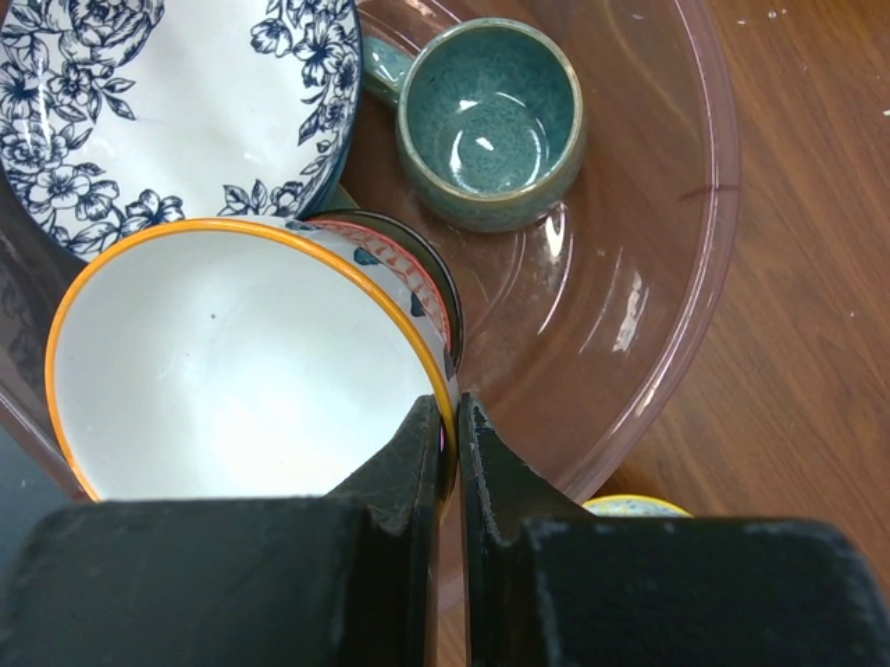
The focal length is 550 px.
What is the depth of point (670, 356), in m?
0.206
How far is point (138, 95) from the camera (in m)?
0.307
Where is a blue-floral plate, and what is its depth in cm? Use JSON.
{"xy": [153, 111], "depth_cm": 30.6}
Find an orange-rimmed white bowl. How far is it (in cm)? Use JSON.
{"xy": [232, 360], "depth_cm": 17.6}
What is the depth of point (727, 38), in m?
0.342
